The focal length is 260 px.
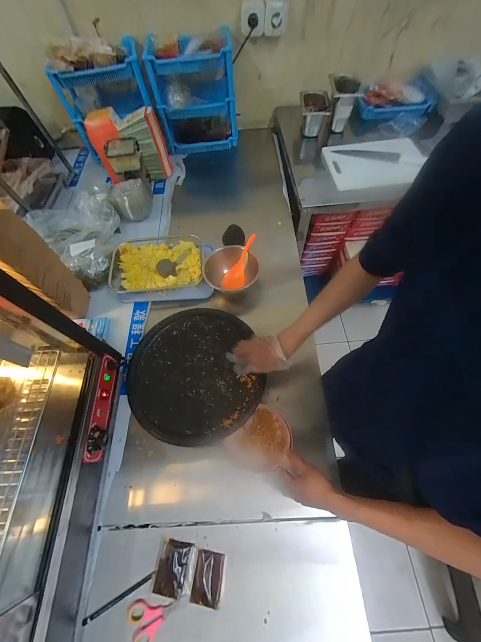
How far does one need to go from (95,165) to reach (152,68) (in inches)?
16.44

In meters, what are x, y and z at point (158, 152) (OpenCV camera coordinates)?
(-0.323, -0.666, 1.007)

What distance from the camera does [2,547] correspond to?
1.470ft

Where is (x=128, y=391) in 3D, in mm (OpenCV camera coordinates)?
(-276, 173, 629)

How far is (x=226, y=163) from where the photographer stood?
1.212 metres

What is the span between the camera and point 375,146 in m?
0.982

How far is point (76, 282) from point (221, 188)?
35.64 inches

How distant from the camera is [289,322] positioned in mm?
2205

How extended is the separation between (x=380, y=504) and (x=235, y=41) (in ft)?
4.837

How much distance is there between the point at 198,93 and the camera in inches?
41.70

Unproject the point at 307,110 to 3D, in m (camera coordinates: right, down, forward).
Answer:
(0.270, -0.850, 1.030)

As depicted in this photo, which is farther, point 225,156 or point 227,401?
point 225,156

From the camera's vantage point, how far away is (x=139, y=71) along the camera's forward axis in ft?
2.914

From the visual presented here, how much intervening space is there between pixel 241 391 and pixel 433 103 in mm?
1424

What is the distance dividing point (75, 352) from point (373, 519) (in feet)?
2.187

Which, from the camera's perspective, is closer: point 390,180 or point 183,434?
point 183,434

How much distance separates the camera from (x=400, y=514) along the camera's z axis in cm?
38.3

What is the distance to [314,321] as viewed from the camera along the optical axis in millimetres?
532

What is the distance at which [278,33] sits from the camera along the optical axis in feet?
3.256

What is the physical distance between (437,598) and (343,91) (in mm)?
2071

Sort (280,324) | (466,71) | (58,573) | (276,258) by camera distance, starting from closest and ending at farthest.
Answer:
(58,573), (466,71), (276,258), (280,324)

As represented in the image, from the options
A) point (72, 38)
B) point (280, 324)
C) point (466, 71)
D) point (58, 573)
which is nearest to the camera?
point (58, 573)

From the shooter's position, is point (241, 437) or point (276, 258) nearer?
point (241, 437)
